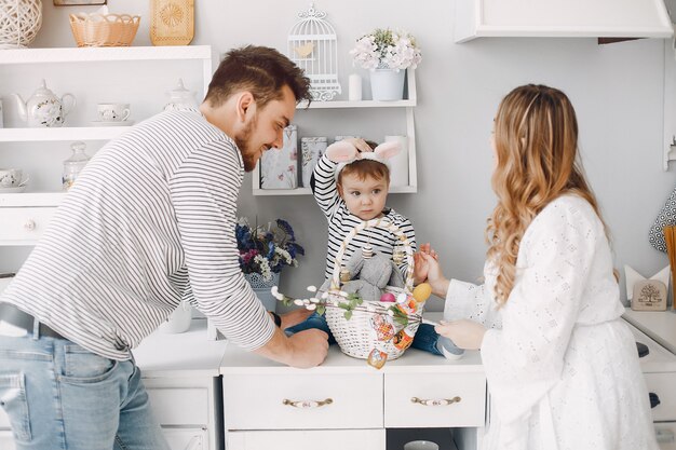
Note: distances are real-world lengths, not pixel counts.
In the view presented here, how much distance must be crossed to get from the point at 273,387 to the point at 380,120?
94 cm

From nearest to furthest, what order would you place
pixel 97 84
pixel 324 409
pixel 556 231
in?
pixel 556 231 < pixel 324 409 < pixel 97 84

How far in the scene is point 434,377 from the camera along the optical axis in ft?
6.76

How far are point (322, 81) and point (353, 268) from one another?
2.03ft

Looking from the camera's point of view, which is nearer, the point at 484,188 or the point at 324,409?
the point at 324,409

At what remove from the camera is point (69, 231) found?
1.60m

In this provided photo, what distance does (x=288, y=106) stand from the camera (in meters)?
1.85

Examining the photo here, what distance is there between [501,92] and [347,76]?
49 centimetres

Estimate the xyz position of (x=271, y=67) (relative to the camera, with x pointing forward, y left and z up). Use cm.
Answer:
(181, 15, 36)

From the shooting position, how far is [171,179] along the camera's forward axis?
1.64m

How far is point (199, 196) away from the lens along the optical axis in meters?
1.64

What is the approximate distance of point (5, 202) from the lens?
2.30 metres

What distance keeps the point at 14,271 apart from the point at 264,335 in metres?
1.18

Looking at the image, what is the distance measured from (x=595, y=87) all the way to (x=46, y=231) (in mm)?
1740

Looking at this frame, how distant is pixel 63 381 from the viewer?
5.21 ft

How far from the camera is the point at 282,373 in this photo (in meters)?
2.04

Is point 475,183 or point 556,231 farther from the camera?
point 475,183

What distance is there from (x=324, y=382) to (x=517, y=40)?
1249 mm

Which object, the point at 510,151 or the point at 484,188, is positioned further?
the point at 484,188

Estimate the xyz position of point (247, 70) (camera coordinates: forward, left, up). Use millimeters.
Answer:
(1800, 203, 347)

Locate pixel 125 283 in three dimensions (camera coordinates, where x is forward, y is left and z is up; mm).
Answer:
(1651, 437, -120)

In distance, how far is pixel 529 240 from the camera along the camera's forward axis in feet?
5.36

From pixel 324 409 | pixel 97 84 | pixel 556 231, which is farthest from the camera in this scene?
pixel 97 84
